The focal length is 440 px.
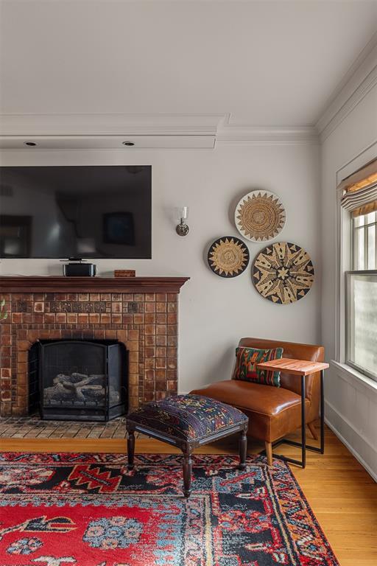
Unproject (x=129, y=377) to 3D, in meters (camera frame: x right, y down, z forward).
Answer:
(-0.54, 0.87, 4.00)

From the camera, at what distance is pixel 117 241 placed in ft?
13.6

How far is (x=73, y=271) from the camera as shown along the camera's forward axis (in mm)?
3963

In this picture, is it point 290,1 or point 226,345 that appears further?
point 226,345

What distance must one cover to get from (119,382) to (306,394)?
172 cm

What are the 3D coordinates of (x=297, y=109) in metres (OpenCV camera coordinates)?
(0.91, -1.45, 3.63)

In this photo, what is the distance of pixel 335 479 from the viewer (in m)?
2.72

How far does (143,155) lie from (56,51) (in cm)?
152

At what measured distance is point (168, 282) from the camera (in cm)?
393

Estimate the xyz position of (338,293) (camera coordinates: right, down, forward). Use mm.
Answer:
(1234, 88, 3590)

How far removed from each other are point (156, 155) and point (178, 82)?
1064 mm

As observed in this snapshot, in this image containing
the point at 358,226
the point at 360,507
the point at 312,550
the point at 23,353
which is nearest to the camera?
the point at 312,550

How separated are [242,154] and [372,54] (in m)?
1.60

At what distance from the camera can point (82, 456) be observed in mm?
3041

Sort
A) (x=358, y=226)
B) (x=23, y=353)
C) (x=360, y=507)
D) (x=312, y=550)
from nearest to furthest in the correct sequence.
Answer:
(x=312, y=550)
(x=360, y=507)
(x=358, y=226)
(x=23, y=353)

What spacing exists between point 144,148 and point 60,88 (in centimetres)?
106

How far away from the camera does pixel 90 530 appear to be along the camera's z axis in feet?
7.02

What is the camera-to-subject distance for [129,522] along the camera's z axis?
221 cm

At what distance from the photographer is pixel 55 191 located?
416 cm

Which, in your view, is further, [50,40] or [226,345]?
[226,345]

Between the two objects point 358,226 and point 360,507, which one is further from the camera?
point 358,226

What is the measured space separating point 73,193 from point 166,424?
98.4 inches

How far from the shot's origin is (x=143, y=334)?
158 inches
